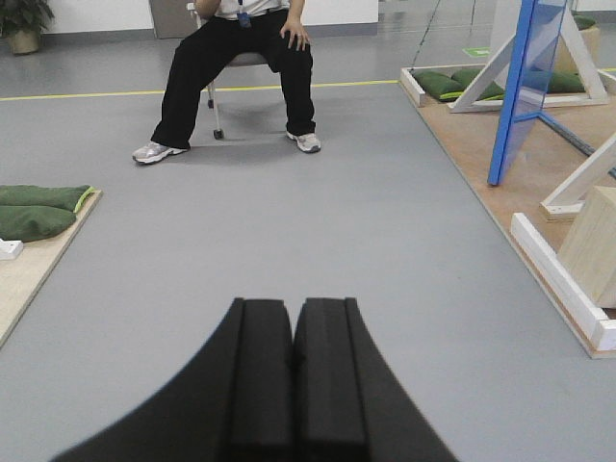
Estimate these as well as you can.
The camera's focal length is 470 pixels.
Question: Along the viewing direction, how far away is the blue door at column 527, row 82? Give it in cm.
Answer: 179.5 cm

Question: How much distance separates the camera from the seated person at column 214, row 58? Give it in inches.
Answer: 85.8 in

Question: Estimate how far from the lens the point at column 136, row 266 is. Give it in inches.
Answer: 62.5 in

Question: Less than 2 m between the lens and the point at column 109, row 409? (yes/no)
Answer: yes

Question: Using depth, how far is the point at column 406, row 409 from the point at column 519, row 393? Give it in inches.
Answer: 46.6 in

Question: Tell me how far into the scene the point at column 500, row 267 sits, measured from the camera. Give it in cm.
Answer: 149.3 cm

